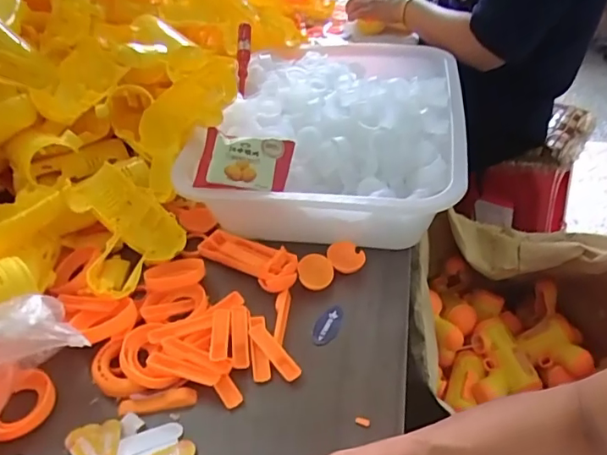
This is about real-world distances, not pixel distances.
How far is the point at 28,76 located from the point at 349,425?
548 millimetres

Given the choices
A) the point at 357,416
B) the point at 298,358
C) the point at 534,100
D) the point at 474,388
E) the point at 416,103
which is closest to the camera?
the point at 357,416

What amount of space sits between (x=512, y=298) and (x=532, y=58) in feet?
1.570

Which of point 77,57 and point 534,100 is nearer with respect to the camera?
point 77,57

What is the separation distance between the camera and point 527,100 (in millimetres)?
983

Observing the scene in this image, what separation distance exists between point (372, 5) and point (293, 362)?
0.842 metres

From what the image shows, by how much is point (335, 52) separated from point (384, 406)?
0.557m

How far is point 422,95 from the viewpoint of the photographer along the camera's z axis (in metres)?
0.629

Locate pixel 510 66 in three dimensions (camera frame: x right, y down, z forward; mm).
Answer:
(364, -284, 893)

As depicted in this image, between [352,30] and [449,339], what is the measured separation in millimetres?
642

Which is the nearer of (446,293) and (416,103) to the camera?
(416,103)

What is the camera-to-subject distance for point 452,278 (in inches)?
40.81

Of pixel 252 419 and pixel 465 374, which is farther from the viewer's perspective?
pixel 465 374

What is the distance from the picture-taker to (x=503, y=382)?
0.832 meters

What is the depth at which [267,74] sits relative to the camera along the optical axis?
2.247ft

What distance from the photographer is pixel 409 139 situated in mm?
553

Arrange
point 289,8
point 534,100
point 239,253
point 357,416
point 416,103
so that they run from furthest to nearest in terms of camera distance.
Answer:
1. point 289,8
2. point 534,100
3. point 416,103
4. point 239,253
5. point 357,416

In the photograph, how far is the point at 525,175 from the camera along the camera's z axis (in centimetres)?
109.2

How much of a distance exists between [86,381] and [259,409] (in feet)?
0.517

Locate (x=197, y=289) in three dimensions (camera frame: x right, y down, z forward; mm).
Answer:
(-102, 60, 508)

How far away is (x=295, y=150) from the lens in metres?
0.531

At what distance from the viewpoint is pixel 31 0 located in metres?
0.764

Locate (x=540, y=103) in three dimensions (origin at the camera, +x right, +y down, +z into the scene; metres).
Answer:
(0.482, -0.252, 1.029)
